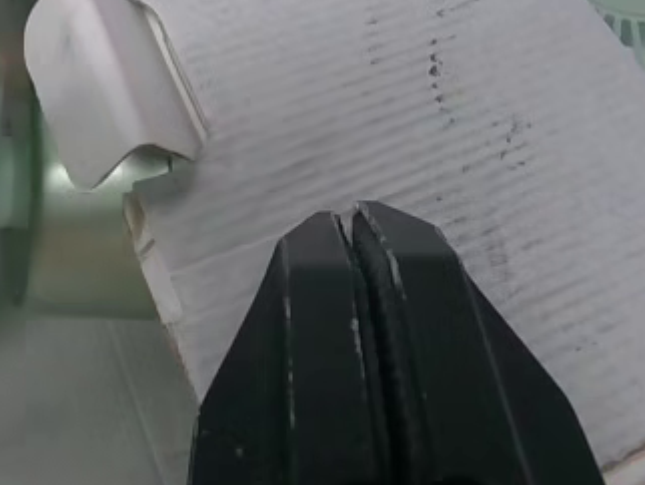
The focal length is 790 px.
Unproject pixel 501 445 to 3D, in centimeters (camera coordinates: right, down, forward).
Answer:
(1.4, 1.6, 6.4)

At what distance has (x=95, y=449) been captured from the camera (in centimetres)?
17.4

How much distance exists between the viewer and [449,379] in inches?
2.64

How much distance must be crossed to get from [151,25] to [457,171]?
0.162 feet

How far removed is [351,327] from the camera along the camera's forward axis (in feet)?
0.233

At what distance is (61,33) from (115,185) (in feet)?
0.073

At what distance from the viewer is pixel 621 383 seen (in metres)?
0.102

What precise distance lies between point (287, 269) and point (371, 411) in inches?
0.70

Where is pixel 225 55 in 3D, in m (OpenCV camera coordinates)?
(-0.014, -0.028, 0.115)

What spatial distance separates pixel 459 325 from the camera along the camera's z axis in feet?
0.235

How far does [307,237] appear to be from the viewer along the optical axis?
86 mm

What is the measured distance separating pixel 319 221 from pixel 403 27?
4.5 cm

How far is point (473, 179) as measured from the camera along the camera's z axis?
113 millimetres

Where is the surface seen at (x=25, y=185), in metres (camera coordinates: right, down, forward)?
(-0.046, -0.009, 0.119)

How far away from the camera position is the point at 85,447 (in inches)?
6.84

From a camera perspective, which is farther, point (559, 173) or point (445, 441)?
point (559, 173)

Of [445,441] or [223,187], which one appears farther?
[223,187]

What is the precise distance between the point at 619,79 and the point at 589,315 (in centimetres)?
4.1

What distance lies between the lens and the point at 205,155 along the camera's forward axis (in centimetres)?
10.8

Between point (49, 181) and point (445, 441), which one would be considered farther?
point (49, 181)
